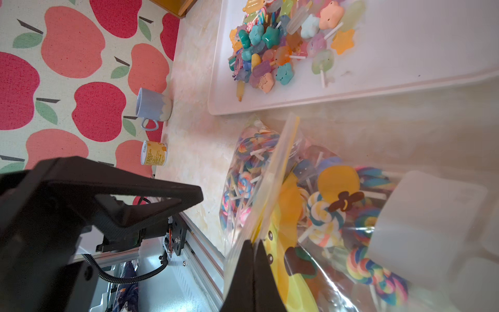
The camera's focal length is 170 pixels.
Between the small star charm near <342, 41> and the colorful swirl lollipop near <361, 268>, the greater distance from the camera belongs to the small star charm.
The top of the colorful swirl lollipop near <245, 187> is 5.4 cm above the table.
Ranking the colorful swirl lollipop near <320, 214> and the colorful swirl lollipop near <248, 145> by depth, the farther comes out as the colorful swirl lollipop near <248, 145>.
